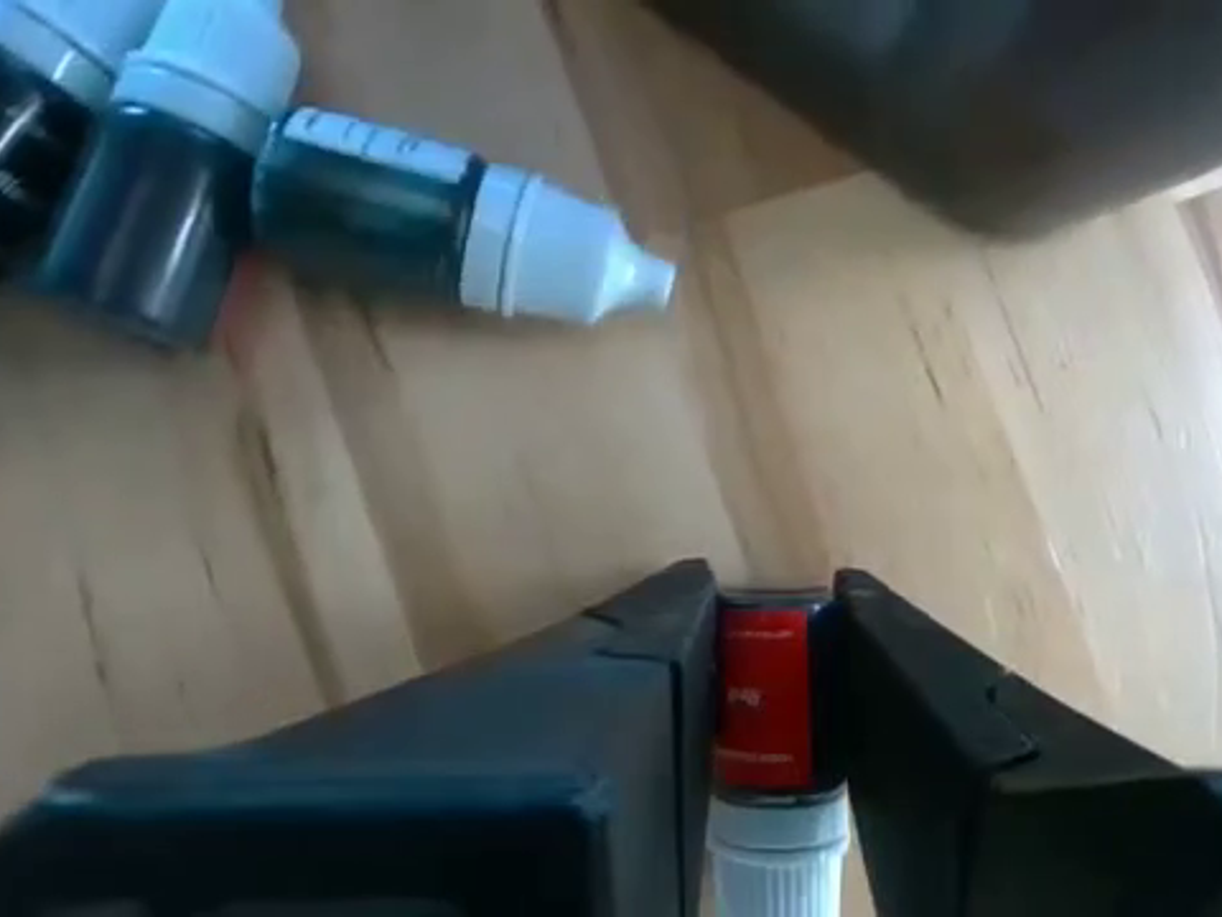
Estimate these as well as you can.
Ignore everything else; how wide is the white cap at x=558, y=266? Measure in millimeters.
I'd say 14 millimeters.
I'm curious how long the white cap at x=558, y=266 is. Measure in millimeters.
I'd guess 25 millimeters.
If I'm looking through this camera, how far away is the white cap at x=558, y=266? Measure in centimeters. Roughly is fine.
10 centimeters, roughly.
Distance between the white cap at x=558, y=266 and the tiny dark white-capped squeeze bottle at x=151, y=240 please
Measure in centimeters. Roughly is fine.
I'd say 4 centimeters.
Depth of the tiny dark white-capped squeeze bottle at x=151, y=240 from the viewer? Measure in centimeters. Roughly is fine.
It's about 9 centimeters away.
